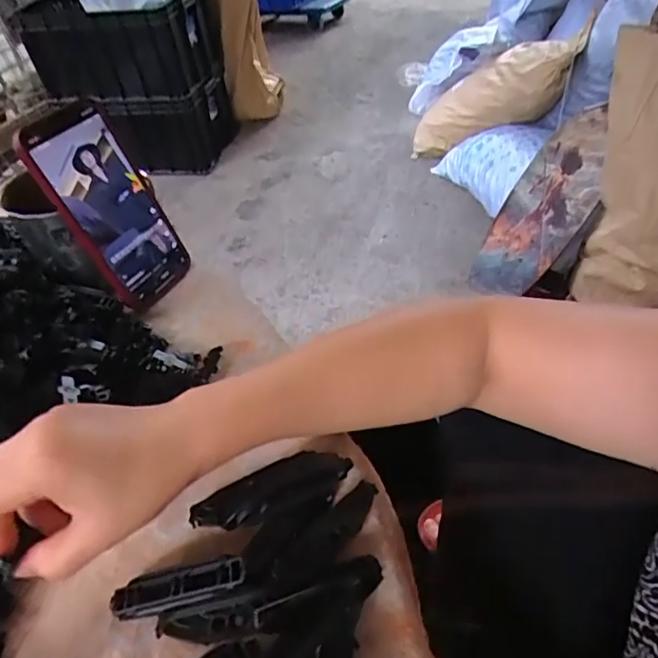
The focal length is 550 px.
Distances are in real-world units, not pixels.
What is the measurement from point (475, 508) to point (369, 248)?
37.34 inches

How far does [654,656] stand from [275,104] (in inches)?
61.70

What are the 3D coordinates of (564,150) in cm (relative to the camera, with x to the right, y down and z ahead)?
(74.9, -56.9, 174.8)

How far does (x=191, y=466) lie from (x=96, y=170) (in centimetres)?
25.2

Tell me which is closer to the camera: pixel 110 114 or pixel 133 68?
pixel 133 68

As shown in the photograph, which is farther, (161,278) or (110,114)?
(110,114)

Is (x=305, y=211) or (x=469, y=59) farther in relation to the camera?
(x=469, y=59)

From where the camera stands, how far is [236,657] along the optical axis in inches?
10.44

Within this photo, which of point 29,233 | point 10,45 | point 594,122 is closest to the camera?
point 29,233

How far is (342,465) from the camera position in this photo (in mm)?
325

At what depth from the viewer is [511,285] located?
5.017 feet

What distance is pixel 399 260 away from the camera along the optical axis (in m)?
1.577

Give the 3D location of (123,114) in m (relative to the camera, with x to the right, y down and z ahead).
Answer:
(-0.585, -0.612, 1.565)

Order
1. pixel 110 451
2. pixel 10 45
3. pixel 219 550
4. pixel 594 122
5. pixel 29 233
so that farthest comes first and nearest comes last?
1. pixel 594 122
2. pixel 10 45
3. pixel 29 233
4. pixel 219 550
5. pixel 110 451

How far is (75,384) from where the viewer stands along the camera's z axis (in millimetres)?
361

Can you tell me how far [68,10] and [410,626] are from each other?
4.861 feet

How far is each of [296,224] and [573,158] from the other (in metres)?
0.918

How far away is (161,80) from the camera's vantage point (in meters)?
1.286

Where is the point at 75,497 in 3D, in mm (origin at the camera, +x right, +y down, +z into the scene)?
(-123, 82, 266)

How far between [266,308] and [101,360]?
1037 millimetres

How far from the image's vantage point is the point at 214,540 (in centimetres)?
31.9

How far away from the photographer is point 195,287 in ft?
1.577

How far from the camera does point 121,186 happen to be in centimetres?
43.5
